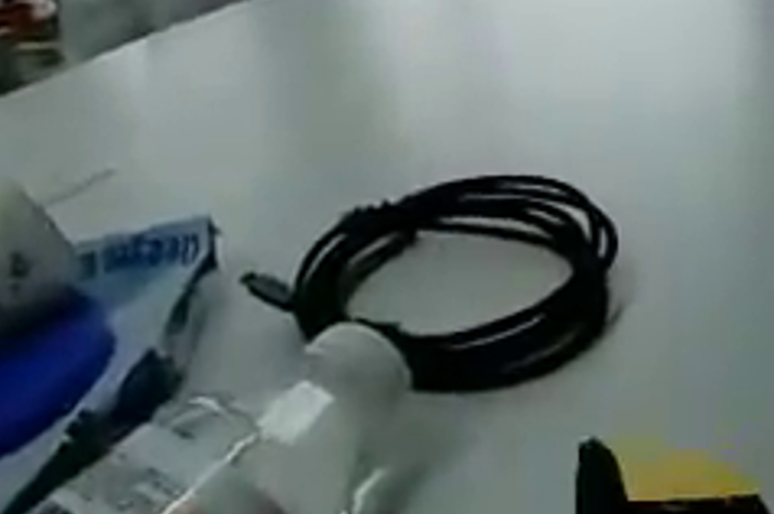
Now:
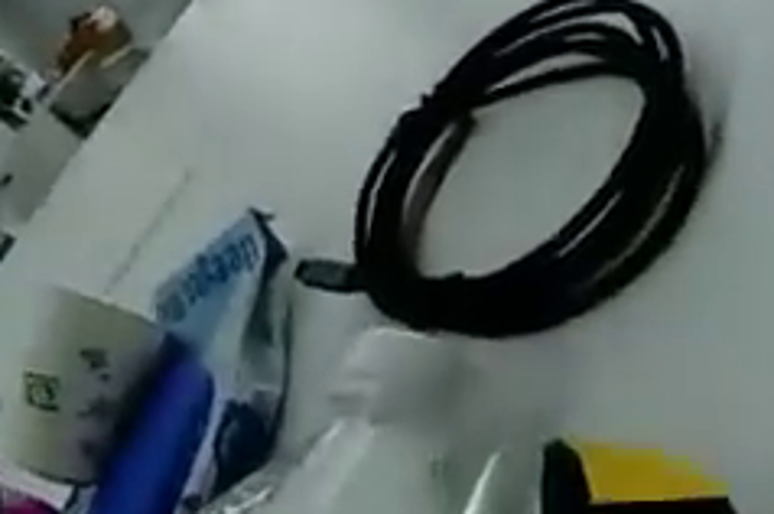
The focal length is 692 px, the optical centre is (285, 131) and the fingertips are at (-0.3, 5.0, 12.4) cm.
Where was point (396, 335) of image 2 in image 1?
[363, 334]
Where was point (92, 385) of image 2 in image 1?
[0, 289]
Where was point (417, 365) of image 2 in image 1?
[378, 361]
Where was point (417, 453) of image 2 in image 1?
[358, 426]
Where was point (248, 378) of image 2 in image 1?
[165, 342]
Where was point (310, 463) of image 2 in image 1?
[289, 396]
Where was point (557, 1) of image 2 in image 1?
[531, 180]
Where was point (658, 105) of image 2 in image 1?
[581, 281]
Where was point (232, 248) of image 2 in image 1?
[173, 240]
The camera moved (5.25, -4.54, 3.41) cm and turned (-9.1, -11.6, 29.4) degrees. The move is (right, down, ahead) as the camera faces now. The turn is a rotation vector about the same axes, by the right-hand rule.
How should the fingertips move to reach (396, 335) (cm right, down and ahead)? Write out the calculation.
In image 1: (363, 334)
Lens distortion: small
With the camera's turn undone = (363, 334) rotated by (9.1, 11.6, -29.4) degrees = (566, 130)
Disparity in y = 130 − 335 = -205 px
Pixels from centre = 130 − 131 = -1 px
Depth = (focal length × move down − pixels from centre × move ahead) ÷ disparity = (692 × (-4.54) − (-1) × 3.41) ÷ (-205) = (-3141.68 − (-3.41)) ÷ (-205) = -3138.27 ÷ (-205) = 15.3 cm
Right of the camera ≈ 2.5 cm
Down from the camera ≈ 4.7 cm
From the fingertips = (right, down, depth) − fingertips = (2.5, 4.7, 15.3) − (-0.3, 5.0, 12.4) = (2.8, -0.3, 2.9) cm
If I closed now, would that point be between the fingertips? no
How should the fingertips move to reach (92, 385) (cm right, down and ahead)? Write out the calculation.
In image 1: (0, 289)
Lens distortion: large, but it mostly cancels out here
With the camera's turn undone = (0, 289) rotated by (9.1, 11.6, -29.4) degrees = (231, 251)
Disparity in x = 231 − 92 = 139 px
Pixels from centre = 231 − 285 = -54 px
Depth = (focal length × move right − pixels from centre × move ahead) ÷ disparity = (692 × 5.25 − (-54) × 3.41) ÷ 139 = (3633 − (-184.14)) ÷ 139 = 3817.14 ÷ 139 = 27.5 cm
Right of the camera ≈ -8.3 cm
Down from the camera ≈ 10.9 cm
From the fingertips = (right, down, depth) − fingertips = (-8.3, 10.9, 27.5) − (-0.3, 5.0, 12.4) = (-8.0, 5.9, 15.1) cm
If I closed now, would that point be between the fingertips? no
